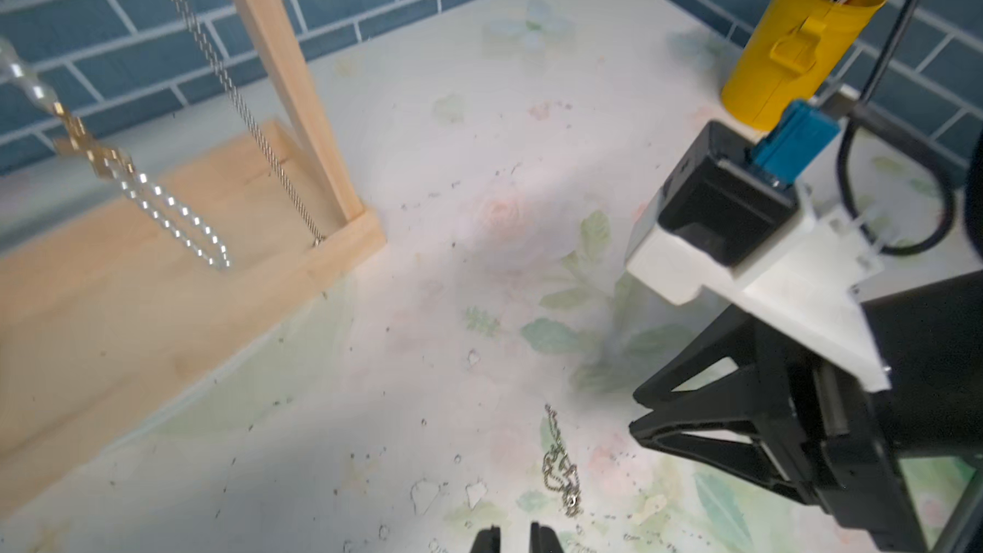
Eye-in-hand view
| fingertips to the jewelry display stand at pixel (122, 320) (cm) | 36.2 |
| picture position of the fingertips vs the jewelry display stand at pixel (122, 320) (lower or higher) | lower |
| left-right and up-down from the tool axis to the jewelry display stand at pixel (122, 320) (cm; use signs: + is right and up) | -30.3, -3.7 |
